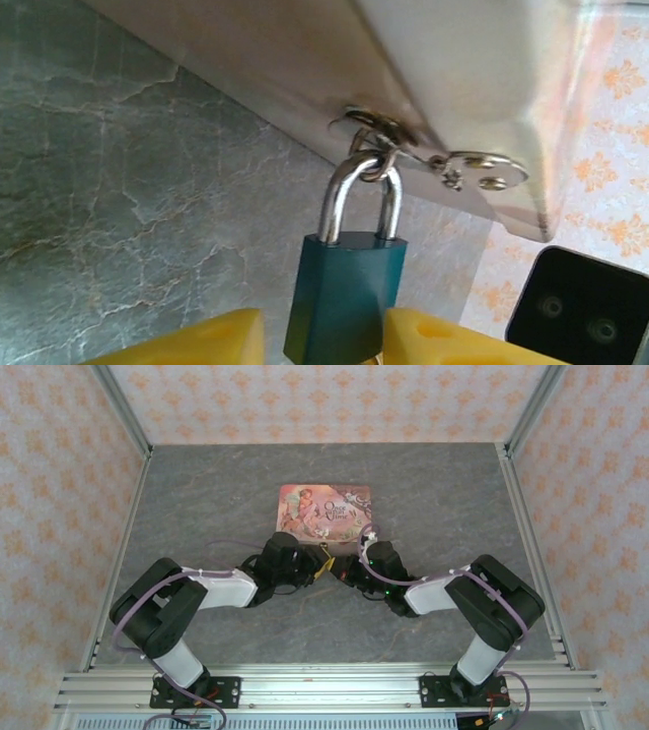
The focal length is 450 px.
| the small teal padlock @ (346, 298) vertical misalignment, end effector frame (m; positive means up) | 0.01 |
